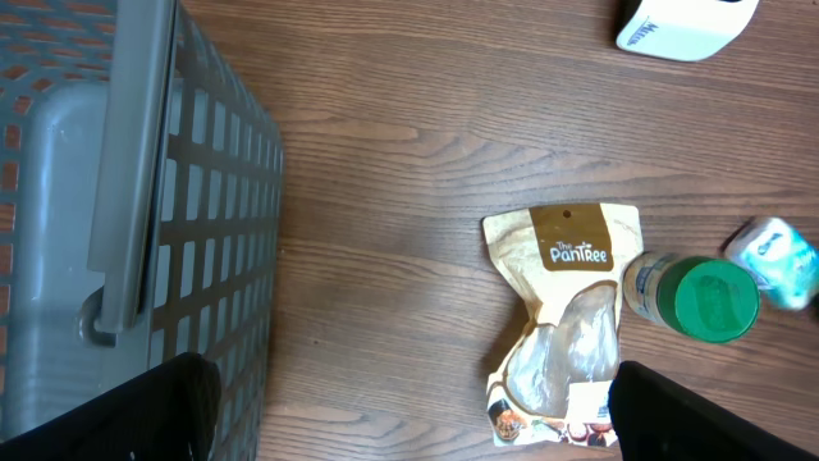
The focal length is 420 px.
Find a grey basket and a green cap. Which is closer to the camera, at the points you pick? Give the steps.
Grey basket: at (143, 165), depth ≈ 12.8 cm
Green cap: at (707, 290), depth ≈ 32.0 cm
Compare the depths: 12.8 < 32.0
Answer: grey basket
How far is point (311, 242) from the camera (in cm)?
40.8
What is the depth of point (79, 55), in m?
0.35
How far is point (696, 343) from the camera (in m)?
0.41
